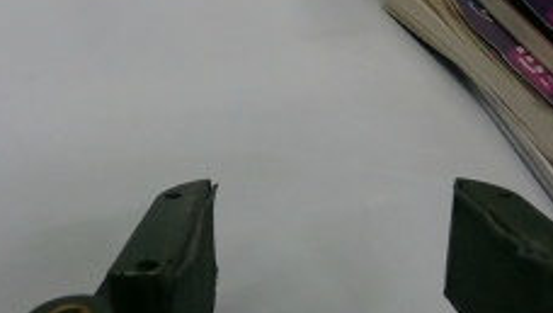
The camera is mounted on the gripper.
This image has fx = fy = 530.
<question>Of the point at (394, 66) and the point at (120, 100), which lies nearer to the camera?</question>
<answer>The point at (120, 100)</answer>
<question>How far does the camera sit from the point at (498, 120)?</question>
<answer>20.6 cm</answer>
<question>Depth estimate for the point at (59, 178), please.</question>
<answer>13.6 cm</answer>
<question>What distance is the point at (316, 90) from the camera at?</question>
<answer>19.2 cm</answer>
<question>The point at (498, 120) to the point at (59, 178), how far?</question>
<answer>16.0 cm</answer>
